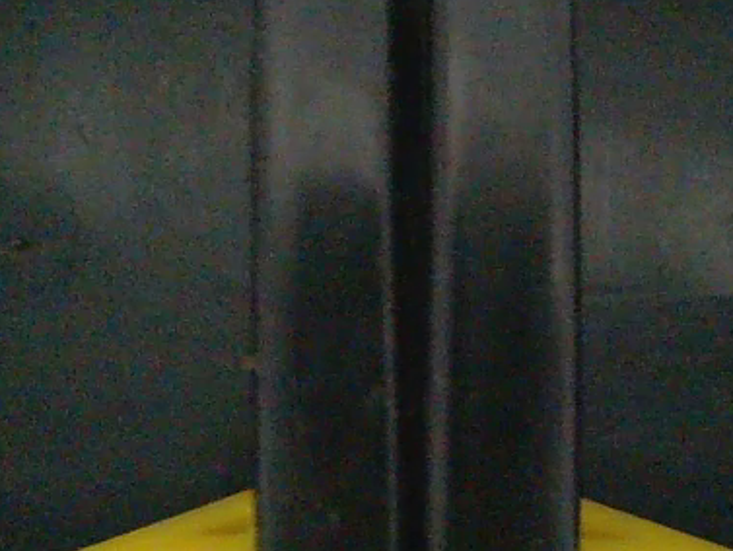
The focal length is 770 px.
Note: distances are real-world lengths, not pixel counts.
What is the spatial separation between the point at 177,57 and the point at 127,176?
0.071ft

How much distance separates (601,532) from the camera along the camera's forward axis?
0.078m

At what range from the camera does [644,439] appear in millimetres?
121

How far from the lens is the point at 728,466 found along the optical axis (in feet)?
0.396

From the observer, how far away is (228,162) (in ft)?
0.419

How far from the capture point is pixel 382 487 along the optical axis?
5.5 cm

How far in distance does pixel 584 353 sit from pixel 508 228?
75 mm

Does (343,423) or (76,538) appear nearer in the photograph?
(343,423)

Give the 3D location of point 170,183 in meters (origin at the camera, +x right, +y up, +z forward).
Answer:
(-0.032, 0.015, 0.128)

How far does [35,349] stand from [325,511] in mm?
87

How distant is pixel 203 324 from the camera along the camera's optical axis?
0.125 meters

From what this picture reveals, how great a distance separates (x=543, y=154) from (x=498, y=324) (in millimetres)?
12

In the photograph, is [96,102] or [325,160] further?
[96,102]

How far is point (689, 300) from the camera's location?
122 mm

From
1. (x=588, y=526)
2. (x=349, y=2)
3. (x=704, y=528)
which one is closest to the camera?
(x=349, y=2)

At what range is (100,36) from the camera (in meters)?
0.130

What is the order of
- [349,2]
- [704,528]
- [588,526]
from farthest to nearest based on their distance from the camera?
[704,528]
[588,526]
[349,2]

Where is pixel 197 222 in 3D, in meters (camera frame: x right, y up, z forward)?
(-0.028, 0.009, 0.127)

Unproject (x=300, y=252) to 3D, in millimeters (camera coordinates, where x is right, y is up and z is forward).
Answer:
(-5, 2, 55)

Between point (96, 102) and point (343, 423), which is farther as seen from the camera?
point (96, 102)

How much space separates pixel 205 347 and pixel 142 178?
0.098 feet

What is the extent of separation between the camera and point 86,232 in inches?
5.02

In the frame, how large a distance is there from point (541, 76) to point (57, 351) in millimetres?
100
